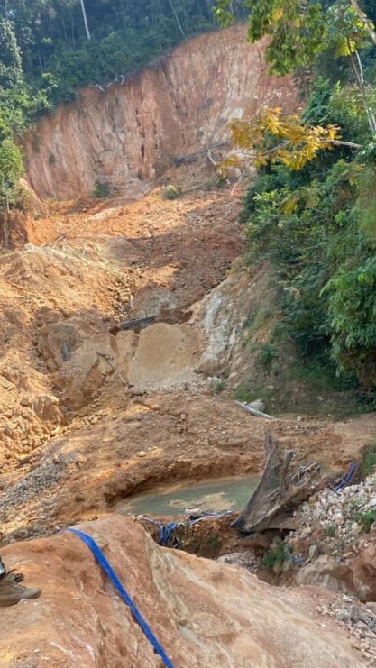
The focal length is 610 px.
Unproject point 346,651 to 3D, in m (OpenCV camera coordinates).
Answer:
(1.18, 2.37, 4.42)

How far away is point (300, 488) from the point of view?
7527 millimetres

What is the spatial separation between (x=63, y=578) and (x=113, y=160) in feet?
97.0

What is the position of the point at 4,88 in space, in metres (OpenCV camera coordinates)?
(-8.82, -11.82, 30.53)

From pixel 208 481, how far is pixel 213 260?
9.71 meters

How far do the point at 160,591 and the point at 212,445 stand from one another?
755cm

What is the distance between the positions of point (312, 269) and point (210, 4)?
2522 cm

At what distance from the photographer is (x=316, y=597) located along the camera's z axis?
5.27 metres

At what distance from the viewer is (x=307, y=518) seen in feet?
23.1

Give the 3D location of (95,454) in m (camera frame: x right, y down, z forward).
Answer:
(-1.82, 2.38, 11.97)

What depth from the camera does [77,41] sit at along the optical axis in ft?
113

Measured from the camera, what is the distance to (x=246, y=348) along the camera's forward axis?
14880 mm

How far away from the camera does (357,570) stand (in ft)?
18.8

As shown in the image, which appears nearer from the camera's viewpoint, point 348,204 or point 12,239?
point 348,204

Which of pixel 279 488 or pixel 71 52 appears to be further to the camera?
pixel 71 52

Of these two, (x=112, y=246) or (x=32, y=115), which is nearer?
(x=112, y=246)

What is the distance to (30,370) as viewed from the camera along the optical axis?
15416mm

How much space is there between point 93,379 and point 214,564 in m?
10.8

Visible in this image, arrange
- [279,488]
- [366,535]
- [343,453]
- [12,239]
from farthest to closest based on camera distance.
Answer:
1. [12,239]
2. [343,453]
3. [279,488]
4. [366,535]

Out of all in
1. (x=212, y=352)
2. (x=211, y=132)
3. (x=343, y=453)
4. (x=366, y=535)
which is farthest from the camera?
(x=211, y=132)

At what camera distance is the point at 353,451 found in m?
9.79

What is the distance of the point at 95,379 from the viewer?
1557cm

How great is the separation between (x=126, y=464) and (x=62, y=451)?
1974mm
